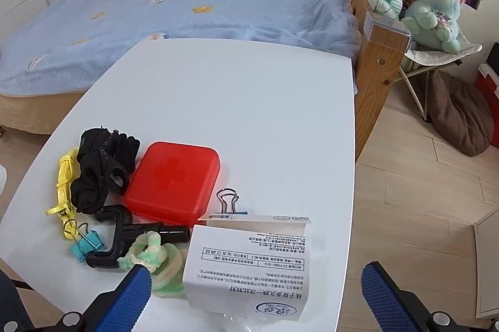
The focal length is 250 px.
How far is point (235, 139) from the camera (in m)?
0.218
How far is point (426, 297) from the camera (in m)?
0.570
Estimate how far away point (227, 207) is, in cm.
18.4
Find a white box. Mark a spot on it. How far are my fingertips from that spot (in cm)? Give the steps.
Where the fingertips would meet: at (256, 264), depth ≈ 12.9 cm
White box: at (251, 266), depth ≈ 12.3 cm
Ahead = object depth − fingertip depth = 12.3 − 12.9 = -0.6 cm
Right of the fingertips ≈ -0.3 cm
Down from the fingertips ≈ -0.1 cm
Total distance = √(ahead² + right² + down²) = √((-0.6)² + (-0.3)² + (-0.1)²) = 0.7 cm
